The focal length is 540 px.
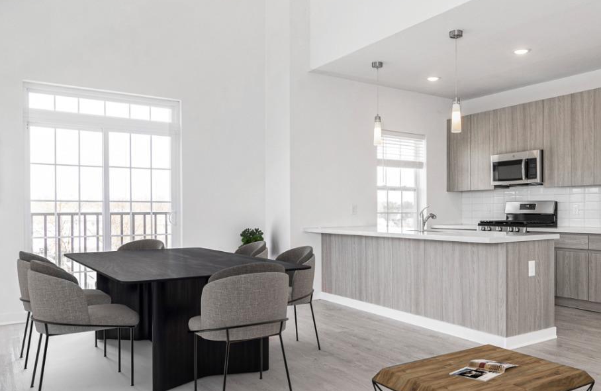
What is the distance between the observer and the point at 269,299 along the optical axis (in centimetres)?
314

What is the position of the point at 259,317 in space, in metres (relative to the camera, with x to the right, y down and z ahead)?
(-0.23, 0.69, 3.11)

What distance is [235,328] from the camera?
10.2 ft

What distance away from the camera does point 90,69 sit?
235 inches

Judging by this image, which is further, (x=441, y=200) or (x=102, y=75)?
(x=441, y=200)

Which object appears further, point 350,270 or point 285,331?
point 350,270

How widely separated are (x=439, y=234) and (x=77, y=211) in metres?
3.82

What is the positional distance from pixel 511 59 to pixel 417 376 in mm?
4548

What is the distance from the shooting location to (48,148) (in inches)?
233

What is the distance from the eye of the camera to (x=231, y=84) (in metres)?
6.70

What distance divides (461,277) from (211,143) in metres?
3.45

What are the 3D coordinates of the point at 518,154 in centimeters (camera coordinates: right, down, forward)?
(273, -51, 643)

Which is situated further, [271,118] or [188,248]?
[271,118]

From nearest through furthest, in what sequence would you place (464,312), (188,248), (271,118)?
(464,312)
(188,248)
(271,118)

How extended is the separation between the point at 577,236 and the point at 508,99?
239cm

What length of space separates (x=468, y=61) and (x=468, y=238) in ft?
7.68

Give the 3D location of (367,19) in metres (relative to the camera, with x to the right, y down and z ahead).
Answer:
(0.68, -1.75, 5.37)

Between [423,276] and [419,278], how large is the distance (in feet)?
0.20

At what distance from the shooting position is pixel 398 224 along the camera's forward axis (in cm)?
731

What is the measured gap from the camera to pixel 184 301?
3.63 metres

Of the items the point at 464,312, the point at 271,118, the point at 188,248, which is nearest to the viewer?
the point at 464,312

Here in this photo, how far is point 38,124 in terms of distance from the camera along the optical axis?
586cm

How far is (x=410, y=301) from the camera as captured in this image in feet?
16.8
